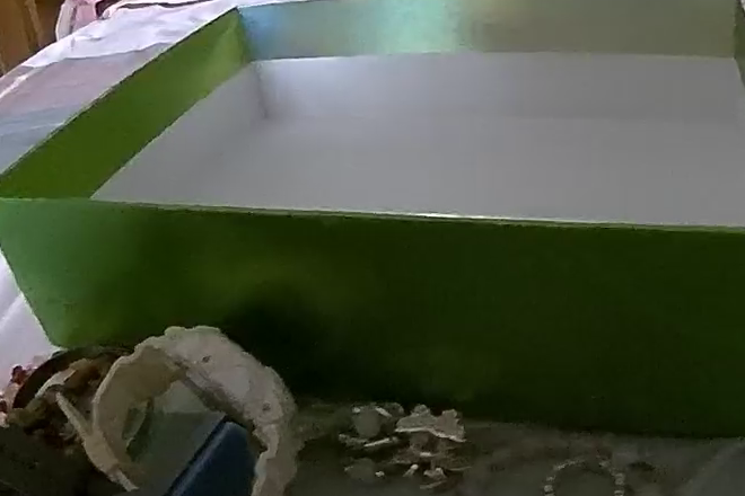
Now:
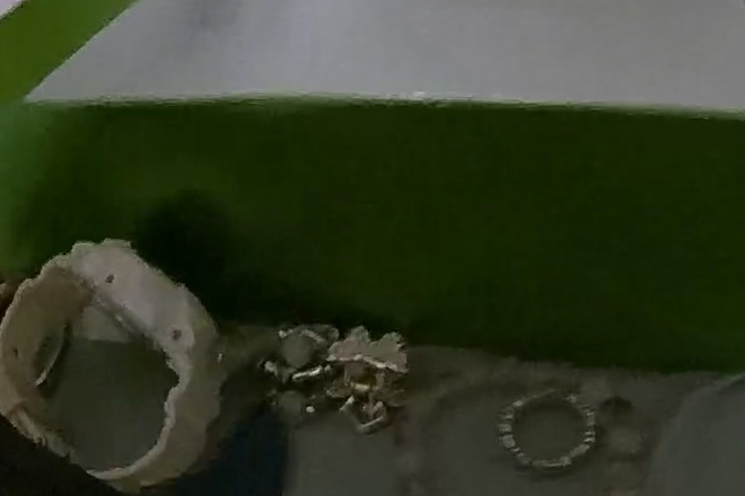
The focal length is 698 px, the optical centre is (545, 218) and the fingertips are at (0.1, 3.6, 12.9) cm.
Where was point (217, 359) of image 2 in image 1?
[299, 430]
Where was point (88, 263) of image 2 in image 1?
[183, 345]
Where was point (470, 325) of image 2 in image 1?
[517, 402]
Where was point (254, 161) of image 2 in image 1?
[324, 260]
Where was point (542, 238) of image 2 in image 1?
[578, 337]
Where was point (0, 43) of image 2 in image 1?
[76, 139]
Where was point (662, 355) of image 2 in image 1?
[680, 426]
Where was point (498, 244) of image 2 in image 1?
[542, 341]
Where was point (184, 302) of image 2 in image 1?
[271, 381]
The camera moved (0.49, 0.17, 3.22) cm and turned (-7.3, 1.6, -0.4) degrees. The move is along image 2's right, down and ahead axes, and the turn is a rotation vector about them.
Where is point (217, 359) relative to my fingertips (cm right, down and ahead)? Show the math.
Same point in image 1: (299, 430)
Lens distortion: too large to triangulate
Depth: about 15.3 cm
Right of the camera: about -8.0 cm
Down from the camera: about 3.4 cm
From the fingertips = (right, down, depth) - fingertips = (-8.0, 3.4, 15.3) - (0.1, 3.6, 12.9) = (-8.1, -0.2, 2.4) cm
Between the fingers? no
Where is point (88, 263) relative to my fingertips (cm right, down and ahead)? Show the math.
Same point in image 1: (183, 345)
Lens distortion: too large to triangulate
Depth: about 14.4 cm
Right of the camera: about -11.2 cm
Down from the camera: about 1.1 cm
From the fingertips = (right, down, depth) - fingertips = (-11.2, 1.1, 14.4) - (0.1, 3.6, 12.9) = (-11.3, -2.5, 1.5) cm
Between the fingers? no
